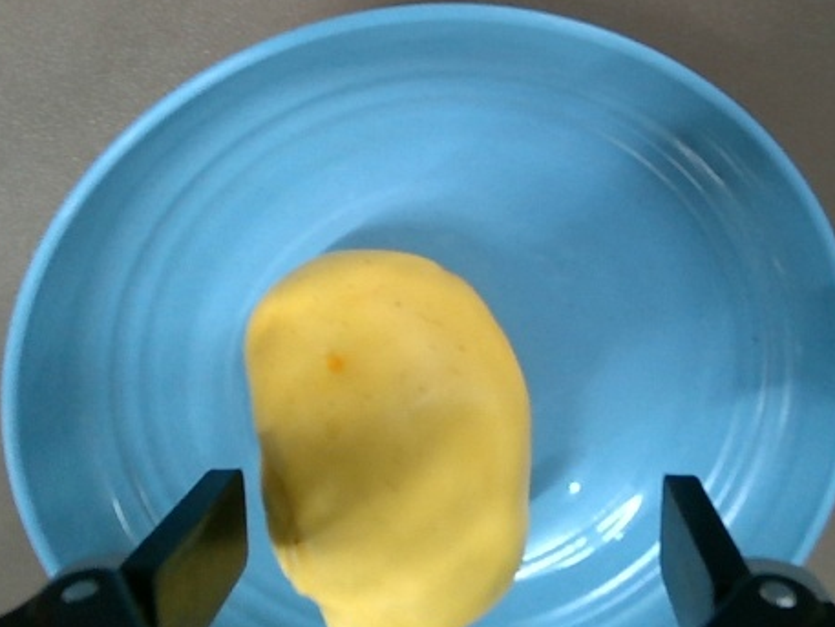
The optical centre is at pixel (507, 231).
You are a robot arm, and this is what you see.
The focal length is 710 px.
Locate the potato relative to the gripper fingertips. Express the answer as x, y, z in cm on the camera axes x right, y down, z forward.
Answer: (-1.2, -2.7, -2.9)
